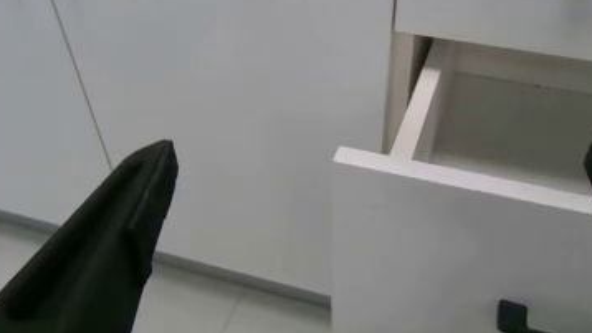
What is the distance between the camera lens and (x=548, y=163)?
2.002ft

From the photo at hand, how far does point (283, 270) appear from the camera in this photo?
2.523ft

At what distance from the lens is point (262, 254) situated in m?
0.765

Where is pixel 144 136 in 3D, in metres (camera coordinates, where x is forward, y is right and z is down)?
(0.704, -0.189, -0.037)

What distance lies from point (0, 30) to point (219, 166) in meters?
0.299

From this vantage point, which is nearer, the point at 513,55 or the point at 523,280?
the point at 523,280

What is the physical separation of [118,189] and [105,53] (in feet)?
1.889

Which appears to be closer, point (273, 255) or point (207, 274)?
point (273, 255)

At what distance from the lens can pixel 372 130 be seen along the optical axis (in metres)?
0.578

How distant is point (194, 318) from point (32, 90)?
0.407 meters

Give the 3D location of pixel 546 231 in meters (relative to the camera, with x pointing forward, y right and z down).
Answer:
(0.340, 0.165, 0.042)

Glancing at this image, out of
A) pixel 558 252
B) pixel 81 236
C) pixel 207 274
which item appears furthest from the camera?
pixel 207 274

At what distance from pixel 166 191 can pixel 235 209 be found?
60.7 cm

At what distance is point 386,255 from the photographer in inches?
16.02

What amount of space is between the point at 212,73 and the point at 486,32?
29.3 cm

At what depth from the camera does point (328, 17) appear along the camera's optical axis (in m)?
0.519

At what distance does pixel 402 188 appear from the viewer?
0.362 m

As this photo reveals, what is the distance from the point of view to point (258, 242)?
2.465 ft

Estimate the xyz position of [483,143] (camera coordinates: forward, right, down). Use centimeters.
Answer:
(64.1, 22.9, -2.8)

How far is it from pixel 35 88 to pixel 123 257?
2.277 feet

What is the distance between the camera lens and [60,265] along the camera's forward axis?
9.3cm

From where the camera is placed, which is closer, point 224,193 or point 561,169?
point 561,169

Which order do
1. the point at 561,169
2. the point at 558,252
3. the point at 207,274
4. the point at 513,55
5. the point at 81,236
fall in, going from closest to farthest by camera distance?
the point at 81,236, the point at 558,252, the point at 561,169, the point at 513,55, the point at 207,274
